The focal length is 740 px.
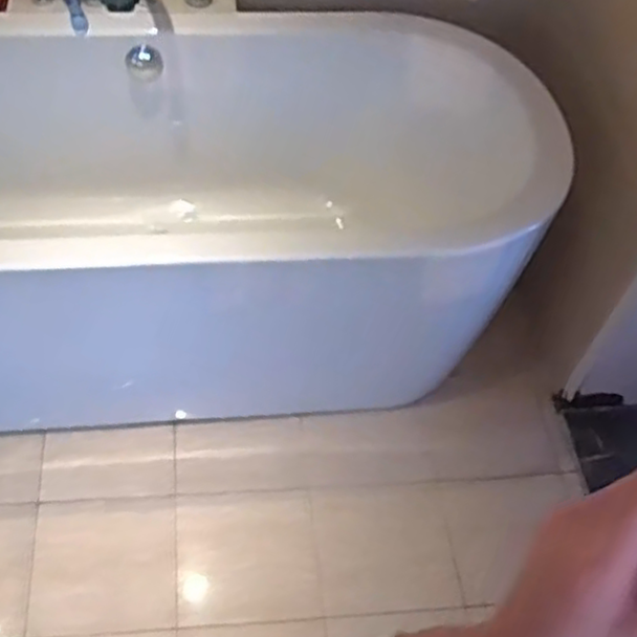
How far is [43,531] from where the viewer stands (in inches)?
58.63

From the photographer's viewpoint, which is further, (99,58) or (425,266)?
(99,58)

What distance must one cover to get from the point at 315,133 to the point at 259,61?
188mm

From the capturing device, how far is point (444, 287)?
4.509 ft

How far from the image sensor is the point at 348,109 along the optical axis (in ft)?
5.488

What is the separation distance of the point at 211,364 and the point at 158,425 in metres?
0.206

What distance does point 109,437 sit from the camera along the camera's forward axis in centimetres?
162.6

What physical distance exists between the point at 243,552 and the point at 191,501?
165 millimetres

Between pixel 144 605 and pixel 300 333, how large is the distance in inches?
24.92

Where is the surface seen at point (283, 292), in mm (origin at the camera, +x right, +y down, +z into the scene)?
(-68, -43, 1423)

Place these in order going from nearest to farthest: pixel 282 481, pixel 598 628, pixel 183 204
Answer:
1. pixel 598 628
2. pixel 282 481
3. pixel 183 204

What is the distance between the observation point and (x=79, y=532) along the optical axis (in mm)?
1504

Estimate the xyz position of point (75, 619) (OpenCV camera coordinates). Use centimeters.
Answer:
(-47.8, 59.2, 137.3)

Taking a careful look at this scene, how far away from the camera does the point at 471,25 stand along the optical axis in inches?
74.21

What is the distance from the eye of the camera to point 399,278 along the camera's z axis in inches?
52.29

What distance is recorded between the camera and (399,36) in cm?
159.8

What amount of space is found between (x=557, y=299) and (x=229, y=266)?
82.6 cm

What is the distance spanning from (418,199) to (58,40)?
31.32 inches

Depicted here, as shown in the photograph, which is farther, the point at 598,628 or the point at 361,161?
the point at 361,161

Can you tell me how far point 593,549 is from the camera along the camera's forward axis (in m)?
0.271

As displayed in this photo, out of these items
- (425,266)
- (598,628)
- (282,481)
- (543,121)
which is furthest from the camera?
(282,481)

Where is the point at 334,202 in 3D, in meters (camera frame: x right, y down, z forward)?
(0.035, -0.255, 1.742)

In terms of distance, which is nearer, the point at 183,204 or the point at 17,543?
the point at 17,543
